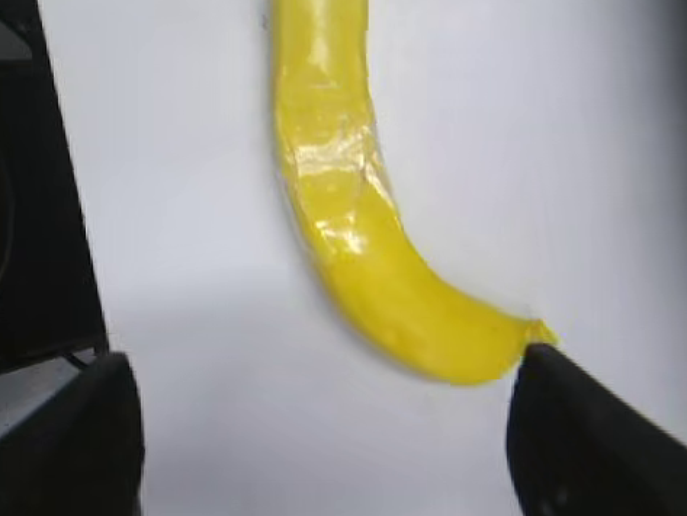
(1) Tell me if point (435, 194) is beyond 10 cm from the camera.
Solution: Yes.
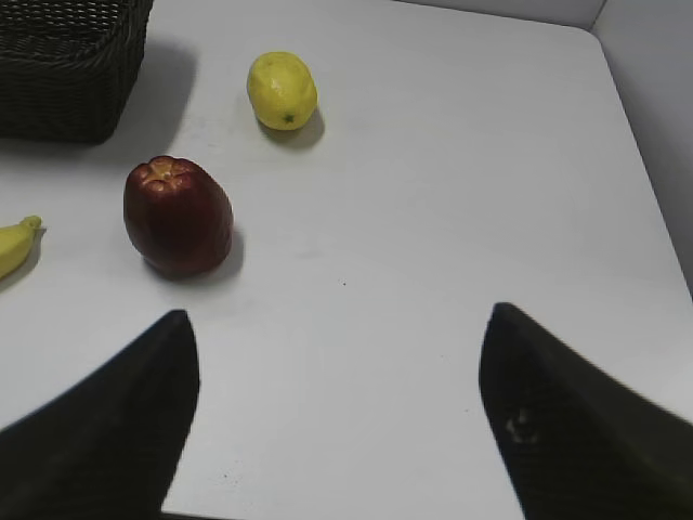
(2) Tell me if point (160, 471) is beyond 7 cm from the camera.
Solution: Yes.
